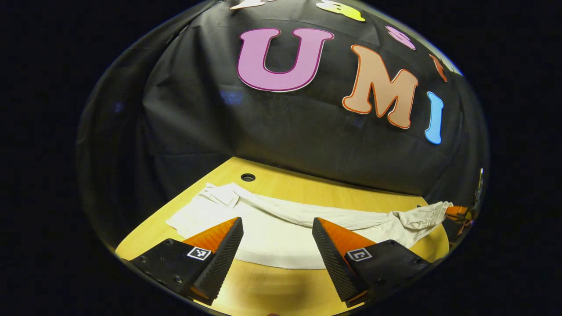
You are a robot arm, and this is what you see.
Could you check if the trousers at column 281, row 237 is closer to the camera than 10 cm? No.
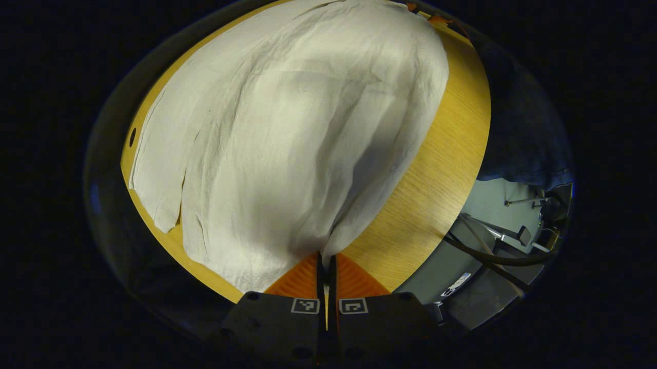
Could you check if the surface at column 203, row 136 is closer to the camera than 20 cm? Yes.
